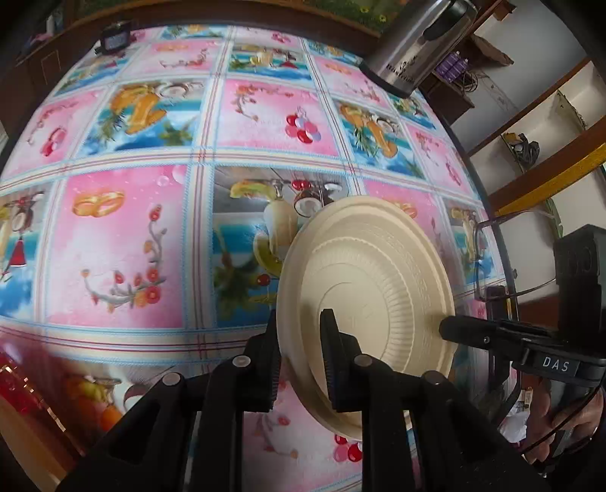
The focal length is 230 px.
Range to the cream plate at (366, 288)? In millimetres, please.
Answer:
167 mm.
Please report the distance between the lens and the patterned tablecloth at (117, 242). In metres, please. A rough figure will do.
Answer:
0.13 m.
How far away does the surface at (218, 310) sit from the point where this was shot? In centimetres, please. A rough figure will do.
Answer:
14 cm.
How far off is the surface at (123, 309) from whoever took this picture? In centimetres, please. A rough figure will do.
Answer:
12 cm.
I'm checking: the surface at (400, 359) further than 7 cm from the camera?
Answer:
Yep.
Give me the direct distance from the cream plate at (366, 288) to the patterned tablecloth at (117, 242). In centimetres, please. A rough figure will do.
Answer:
19 cm.
